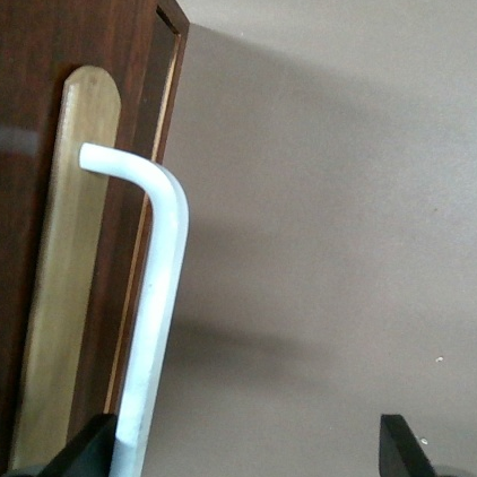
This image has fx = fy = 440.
the white handle at pixel (153, 334) distance from fingertips = 0.064 metres
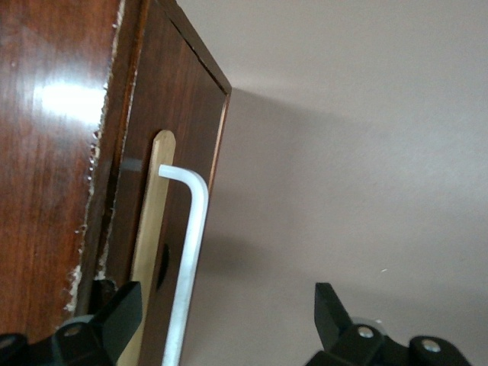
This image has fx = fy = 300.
the drawer at pixel (150, 228) distance from fingertips = 0.062 metres
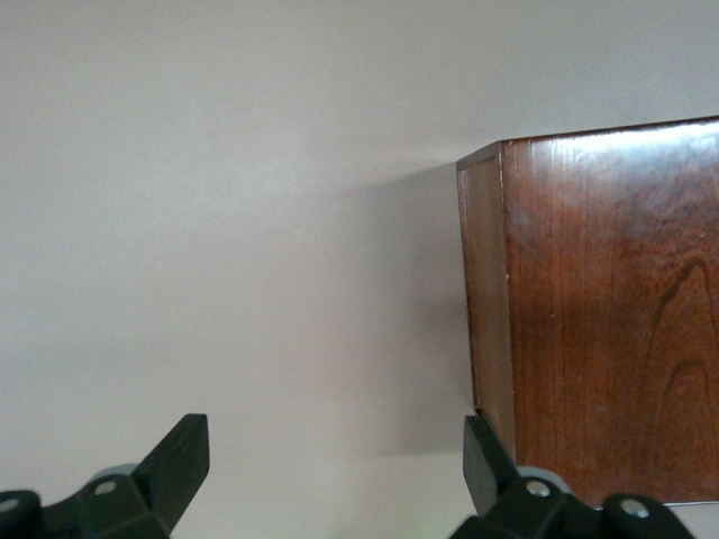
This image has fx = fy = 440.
the box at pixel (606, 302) distance from fingertips = 0.305 metres
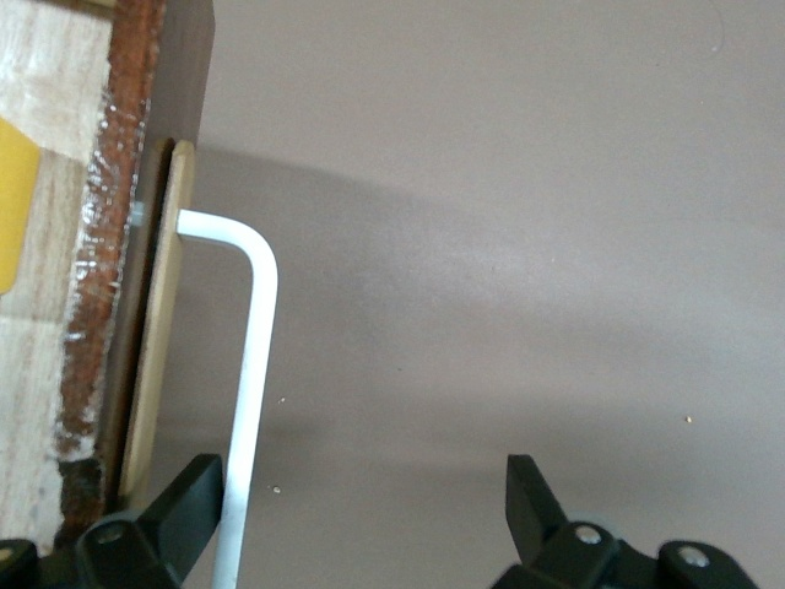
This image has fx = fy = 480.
the yellow block at pixel (15, 203) distance from fingertips = 0.147 metres
